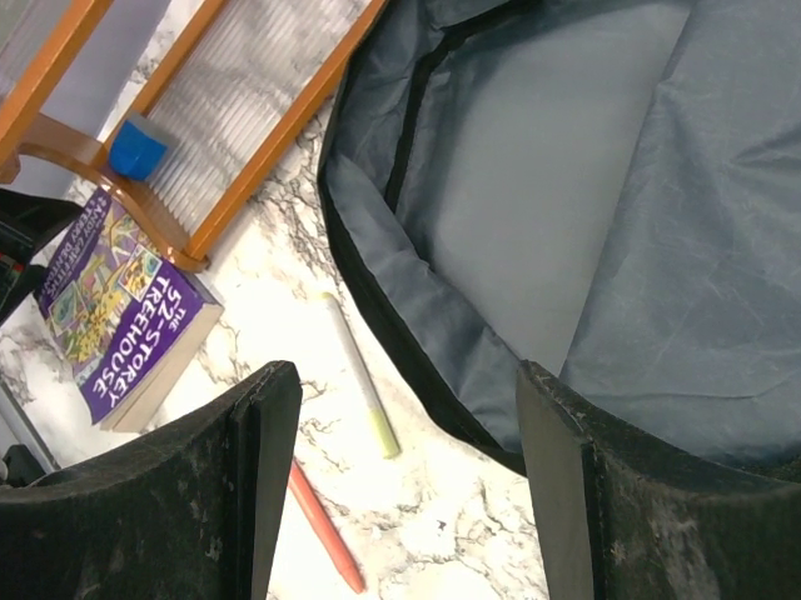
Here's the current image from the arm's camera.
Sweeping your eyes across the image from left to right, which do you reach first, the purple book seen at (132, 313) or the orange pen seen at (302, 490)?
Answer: the purple book
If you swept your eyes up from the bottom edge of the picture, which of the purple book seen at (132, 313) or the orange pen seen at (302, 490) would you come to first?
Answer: the orange pen
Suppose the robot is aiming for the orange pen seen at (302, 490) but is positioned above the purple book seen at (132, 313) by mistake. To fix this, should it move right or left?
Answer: right
